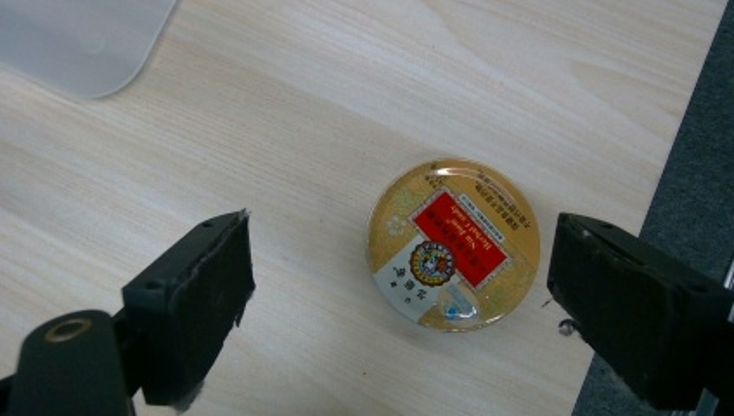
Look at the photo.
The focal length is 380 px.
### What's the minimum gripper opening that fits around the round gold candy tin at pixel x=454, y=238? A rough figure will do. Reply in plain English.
In reality, the round gold candy tin at pixel x=454, y=238 is 7cm wide.

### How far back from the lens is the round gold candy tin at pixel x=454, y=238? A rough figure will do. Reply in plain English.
From the lens, the round gold candy tin at pixel x=454, y=238 is about 15cm away.

